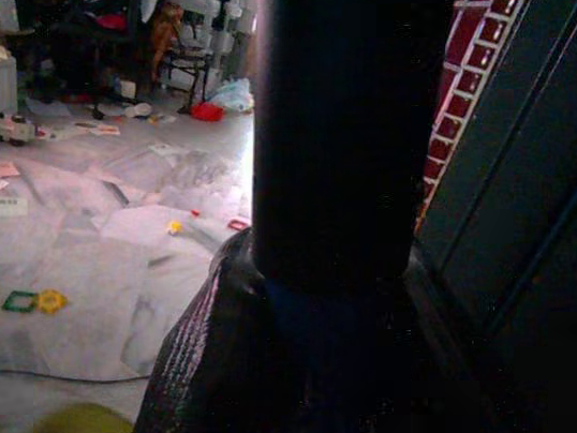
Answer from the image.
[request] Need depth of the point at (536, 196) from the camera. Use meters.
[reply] 0.358 m from the camera.
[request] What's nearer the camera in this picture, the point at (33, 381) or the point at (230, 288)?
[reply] Looks like the point at (230, 288).
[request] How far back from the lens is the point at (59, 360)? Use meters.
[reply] Estimated at 0.941 m.
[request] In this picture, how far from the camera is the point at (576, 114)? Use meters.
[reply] Looks like 0.324 m.
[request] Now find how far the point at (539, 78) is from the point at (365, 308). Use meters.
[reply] Around 0.337 m, point to point.
